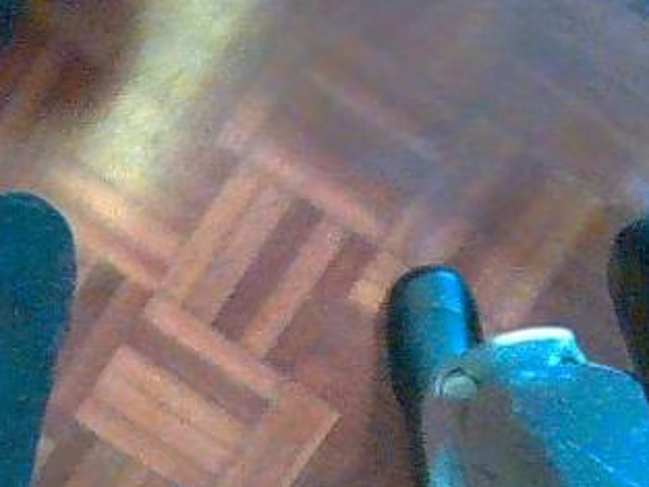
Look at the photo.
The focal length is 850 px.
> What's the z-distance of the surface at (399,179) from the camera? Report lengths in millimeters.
628 mm from the camera.
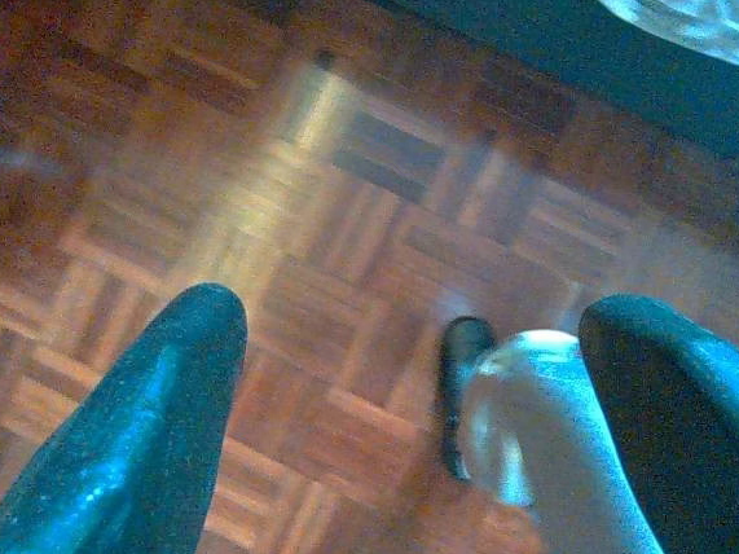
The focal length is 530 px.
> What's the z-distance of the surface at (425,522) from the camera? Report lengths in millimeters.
660 mm from the camera.
